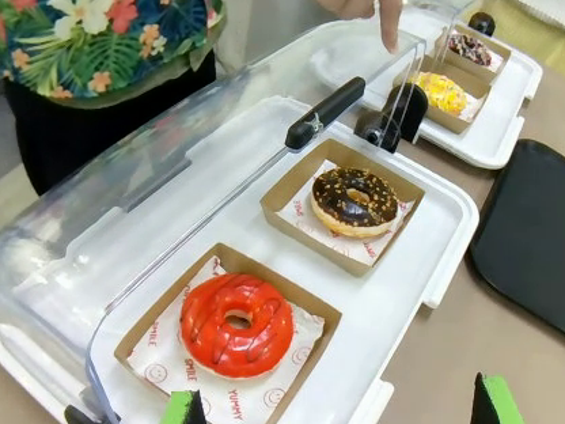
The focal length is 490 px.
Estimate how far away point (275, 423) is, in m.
0.37
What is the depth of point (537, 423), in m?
0.42
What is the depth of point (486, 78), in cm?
80.2
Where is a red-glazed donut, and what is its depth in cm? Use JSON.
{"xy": [237, 354], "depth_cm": 37.3}
